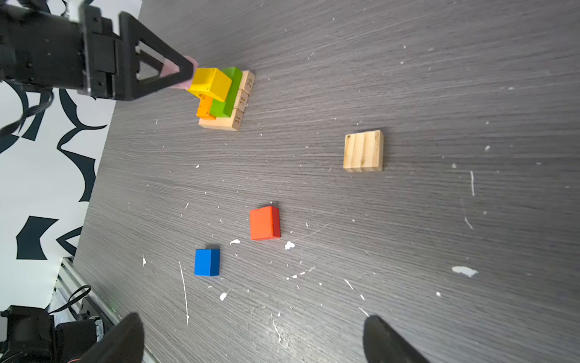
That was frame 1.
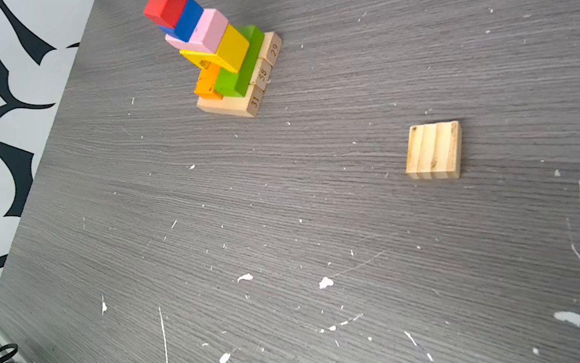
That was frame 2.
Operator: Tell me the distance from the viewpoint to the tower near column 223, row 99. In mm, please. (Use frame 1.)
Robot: around 304 mm
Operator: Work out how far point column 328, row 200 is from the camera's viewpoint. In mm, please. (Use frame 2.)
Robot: around 266 mm
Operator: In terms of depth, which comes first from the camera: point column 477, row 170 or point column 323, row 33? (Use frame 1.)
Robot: point column 477, row 170
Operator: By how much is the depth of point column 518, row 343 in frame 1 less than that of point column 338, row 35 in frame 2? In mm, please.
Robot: 136 mm
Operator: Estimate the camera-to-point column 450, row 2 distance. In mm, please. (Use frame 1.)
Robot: around 227 mm
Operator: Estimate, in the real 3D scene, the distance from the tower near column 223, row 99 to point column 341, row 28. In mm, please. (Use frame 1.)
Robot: around 150 mm
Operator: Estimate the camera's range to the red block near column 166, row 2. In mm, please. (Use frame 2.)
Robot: around 272 mm
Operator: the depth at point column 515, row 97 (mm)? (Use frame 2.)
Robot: around 207 mm
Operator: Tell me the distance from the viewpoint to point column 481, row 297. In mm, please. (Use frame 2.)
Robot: around 190 mm
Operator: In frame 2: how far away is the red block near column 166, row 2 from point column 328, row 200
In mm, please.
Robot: around 183 mm
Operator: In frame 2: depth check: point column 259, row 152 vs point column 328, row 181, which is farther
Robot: point column 259, row 152
